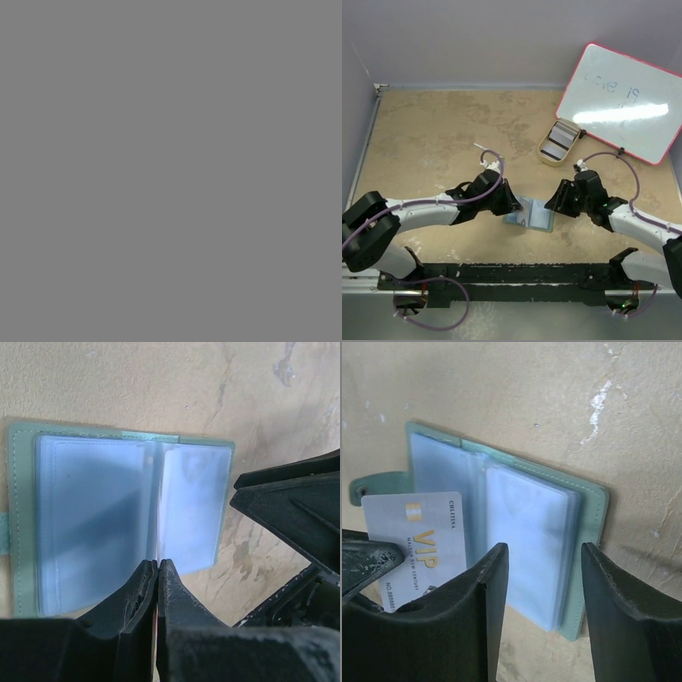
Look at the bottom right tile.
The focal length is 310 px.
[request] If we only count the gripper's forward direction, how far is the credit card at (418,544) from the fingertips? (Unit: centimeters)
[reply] 2.2 centimeters
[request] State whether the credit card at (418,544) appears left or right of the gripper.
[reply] left
